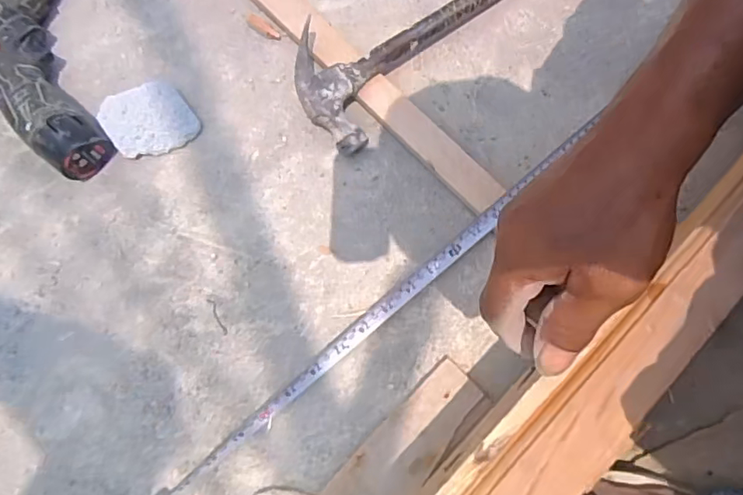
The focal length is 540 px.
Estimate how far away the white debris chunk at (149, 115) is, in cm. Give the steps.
Edges: (107, 136), (189, 105)
True span ≈ 8.5 cm
Apparent span = sqrt((189 - 107)^2 + (136 - 105)^2) = 88 px
Distance from the camera = focal length * true span / apparent span = 540 * 8.5 / 88 = 52.2 cm
